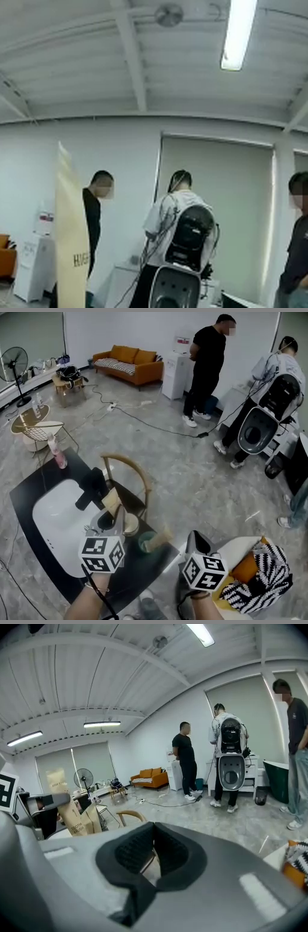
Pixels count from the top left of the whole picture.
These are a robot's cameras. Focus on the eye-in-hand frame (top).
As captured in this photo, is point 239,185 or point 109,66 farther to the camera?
point 239,185

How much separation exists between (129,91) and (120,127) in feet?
1.86

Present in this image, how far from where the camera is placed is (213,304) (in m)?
2.21

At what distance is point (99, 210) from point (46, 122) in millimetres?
2180

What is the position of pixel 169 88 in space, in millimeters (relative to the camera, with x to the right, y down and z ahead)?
(225, -849, 2901)

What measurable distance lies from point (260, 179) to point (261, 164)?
0.22 metres

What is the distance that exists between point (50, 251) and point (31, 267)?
0.35 metres

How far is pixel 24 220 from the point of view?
8.627ft

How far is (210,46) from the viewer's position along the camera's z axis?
7.288ft

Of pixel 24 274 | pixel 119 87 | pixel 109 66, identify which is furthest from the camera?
pixel 119 87

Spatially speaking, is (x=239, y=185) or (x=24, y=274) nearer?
(x=24, y=274)

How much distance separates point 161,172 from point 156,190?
0.28 metres

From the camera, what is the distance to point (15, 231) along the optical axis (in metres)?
2.55

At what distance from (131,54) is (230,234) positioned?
2.43 meters

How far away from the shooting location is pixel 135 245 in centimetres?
255.4

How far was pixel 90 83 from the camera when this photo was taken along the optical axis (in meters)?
2.82

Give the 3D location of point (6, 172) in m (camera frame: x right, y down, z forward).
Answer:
(-2.493, 0.208, 2.983)

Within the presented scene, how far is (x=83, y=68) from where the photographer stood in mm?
2554

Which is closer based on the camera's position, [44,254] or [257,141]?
[44,254]

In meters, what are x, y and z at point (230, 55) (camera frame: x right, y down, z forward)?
(0.683, -0.847, 1.893)

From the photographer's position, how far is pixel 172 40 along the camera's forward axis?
219.5 cm

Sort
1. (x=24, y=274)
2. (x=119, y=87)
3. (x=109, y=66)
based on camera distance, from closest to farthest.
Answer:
(x=24, y=274), (x=109, y=66), (x=119, y=87)

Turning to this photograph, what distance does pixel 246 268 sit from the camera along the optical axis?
2.58 m
